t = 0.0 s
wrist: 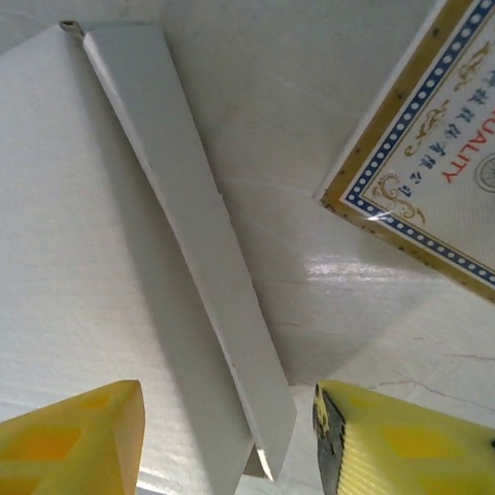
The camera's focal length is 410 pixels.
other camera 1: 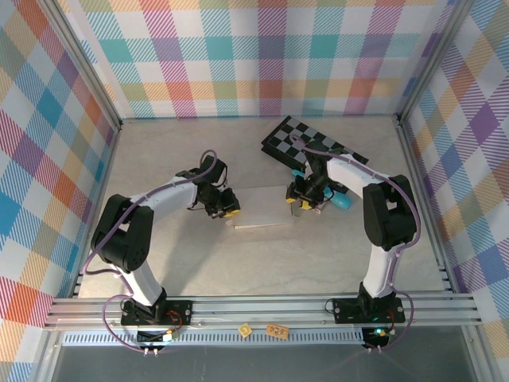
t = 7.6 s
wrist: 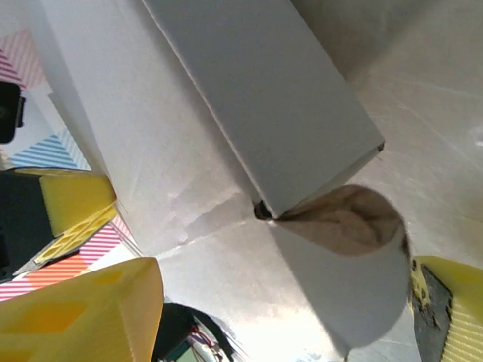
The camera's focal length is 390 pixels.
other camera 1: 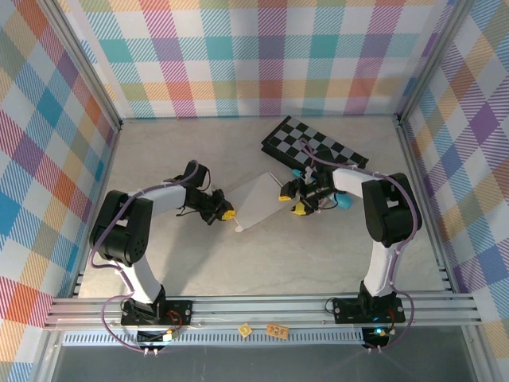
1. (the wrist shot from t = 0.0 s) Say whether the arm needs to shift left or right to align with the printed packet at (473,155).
right
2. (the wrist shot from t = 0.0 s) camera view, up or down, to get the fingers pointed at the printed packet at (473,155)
up
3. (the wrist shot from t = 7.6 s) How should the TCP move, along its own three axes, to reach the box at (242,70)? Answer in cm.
left: 0.8 cm, up: 5.0 cm, forward: 0.5 cm
